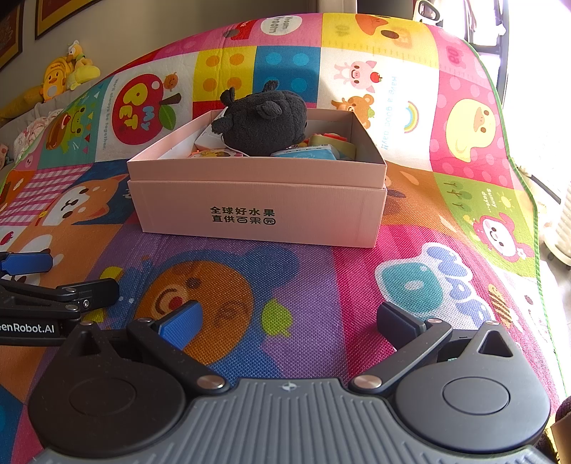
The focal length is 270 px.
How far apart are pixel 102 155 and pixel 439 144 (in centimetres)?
59.8

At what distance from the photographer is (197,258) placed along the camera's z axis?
0.19 m

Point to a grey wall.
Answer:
[142,25]

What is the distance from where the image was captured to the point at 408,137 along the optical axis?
1.252 feet

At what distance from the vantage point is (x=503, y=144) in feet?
1.20

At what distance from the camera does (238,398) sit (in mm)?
50

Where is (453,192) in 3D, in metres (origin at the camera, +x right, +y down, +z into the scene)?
(0.258, -0.076, 0.357)

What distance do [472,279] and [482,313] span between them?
1.50 inches

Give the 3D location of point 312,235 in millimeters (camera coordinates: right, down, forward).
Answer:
(17, -4, 195)

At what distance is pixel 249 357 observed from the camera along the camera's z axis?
0.429 ft

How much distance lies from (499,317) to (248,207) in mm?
204

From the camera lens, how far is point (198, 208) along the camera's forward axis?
0.625ft

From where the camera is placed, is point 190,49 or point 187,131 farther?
point 190,49

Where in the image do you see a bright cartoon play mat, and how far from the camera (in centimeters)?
(357,285), 17.1 centimeters

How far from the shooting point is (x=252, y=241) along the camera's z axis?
20.6 cm

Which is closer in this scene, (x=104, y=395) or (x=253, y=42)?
(x=104, y=395)

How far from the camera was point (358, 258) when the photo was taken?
190 mm

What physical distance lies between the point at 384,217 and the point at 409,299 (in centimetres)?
9.4

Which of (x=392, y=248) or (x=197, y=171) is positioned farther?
(x=392, y=248)
